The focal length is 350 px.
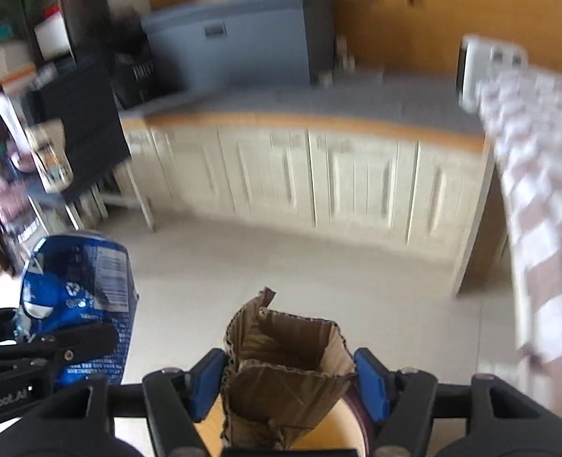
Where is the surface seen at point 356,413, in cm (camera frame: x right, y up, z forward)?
(8.3, -20.0, 33.6)

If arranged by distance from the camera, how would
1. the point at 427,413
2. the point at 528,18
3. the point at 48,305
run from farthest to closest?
the point at 528,18 → the point at 48,305 → the point at 427,413

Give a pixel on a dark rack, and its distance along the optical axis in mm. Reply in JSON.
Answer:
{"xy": [74, 122], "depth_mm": 1021}

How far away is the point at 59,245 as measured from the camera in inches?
6.96

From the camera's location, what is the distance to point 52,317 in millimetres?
163

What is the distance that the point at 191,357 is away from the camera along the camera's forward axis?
993 mm

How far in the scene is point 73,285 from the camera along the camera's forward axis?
0.175m

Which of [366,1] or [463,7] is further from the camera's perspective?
[366,1]

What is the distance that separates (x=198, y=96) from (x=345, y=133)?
2.131ft

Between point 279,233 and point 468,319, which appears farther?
point 279,233

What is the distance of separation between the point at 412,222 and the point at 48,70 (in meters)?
1.751

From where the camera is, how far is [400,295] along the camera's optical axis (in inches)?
42.46

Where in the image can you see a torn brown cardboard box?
(285, 361)

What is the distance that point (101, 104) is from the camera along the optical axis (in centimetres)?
111.6

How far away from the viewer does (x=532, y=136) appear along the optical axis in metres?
0.314

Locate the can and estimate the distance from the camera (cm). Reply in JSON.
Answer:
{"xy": [84, 286], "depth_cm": 17.8}

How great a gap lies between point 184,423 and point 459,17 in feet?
4.997

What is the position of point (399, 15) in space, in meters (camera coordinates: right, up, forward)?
(0.464, 0.884, 1.172)

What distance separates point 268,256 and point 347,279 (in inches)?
12.29

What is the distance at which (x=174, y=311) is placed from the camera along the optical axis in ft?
3.771
